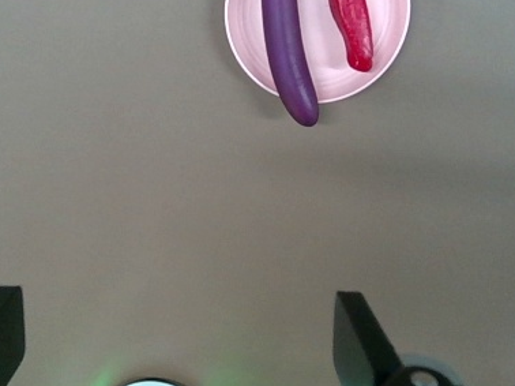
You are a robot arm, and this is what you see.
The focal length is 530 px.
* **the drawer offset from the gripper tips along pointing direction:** Not visible.
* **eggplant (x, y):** (288, 21)
